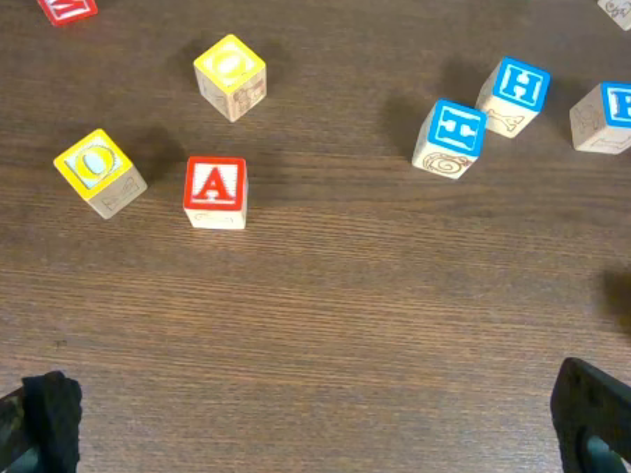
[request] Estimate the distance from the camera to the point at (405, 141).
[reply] The depth is 28.6 cm.
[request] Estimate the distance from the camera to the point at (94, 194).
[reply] The depth is 22.9 cm.
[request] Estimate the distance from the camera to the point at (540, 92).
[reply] The depth is 26.8 cm.
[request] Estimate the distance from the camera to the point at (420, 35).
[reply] The depth is 31.3 cm.
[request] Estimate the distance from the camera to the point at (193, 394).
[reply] The depth is 23.2 cm.
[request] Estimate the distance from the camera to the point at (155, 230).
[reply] The depth is 25.6 cm.
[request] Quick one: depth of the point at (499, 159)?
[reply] The depth is 28.8 cm.
